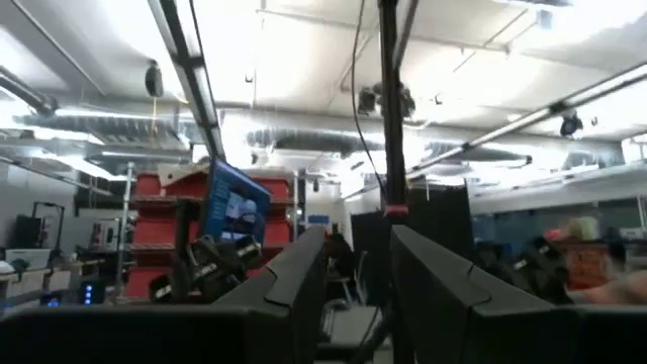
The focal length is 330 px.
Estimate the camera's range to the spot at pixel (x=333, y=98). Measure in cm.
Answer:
Looks like 415.3 centimetres.
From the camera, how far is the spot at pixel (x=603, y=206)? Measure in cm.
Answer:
I'd estimate 509.5 centimetres.
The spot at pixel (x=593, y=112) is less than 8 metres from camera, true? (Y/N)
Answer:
Y.
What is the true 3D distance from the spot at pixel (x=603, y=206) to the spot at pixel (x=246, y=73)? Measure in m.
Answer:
Around 5.676 metres.
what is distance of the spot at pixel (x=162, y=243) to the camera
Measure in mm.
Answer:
About 2276 millimetres from the camera.
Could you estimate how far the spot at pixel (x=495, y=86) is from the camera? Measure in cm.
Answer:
Roughly 396.5 centimetres from the viewpoint.
